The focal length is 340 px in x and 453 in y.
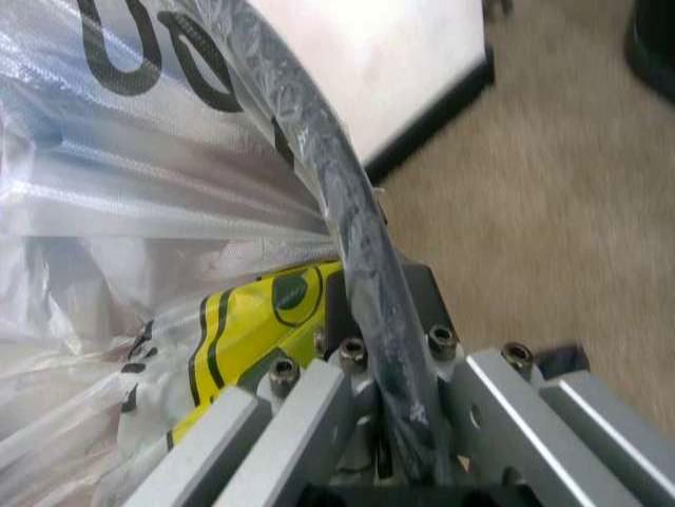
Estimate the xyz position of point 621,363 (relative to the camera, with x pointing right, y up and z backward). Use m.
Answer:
(0.306, -0.085, -0.361)

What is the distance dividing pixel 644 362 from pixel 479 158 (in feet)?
0.902

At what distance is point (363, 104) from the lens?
48.4cm

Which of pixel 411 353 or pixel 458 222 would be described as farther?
pixel 458 222

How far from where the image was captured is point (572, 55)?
516 mm

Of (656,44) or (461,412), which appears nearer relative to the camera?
(461,412)

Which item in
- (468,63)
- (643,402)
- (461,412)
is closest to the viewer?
(461,412)

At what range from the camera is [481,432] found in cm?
7.8

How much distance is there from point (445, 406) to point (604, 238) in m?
0.437

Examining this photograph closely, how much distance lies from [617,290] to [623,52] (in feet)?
0.902

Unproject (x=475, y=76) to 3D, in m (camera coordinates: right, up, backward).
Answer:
(0.220, 0.211, -0.533)

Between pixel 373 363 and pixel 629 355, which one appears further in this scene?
pixel 629 355

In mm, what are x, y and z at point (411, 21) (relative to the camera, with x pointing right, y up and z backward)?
(101, 230, -447)

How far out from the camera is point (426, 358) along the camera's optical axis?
8.9cm

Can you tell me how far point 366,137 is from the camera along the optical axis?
1.693 ft

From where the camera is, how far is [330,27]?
1.340 ft

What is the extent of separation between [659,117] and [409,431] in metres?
0.545

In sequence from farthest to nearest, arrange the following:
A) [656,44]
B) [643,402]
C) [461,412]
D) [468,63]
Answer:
[468,63]
[656,44]
[643,402]
[461,412]

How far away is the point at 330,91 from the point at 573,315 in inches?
14.18

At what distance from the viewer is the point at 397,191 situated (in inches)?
22.01

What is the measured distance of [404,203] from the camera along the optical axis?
0.547 m

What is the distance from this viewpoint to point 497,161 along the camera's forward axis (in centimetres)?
50.6

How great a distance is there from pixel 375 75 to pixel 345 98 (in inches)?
1.89
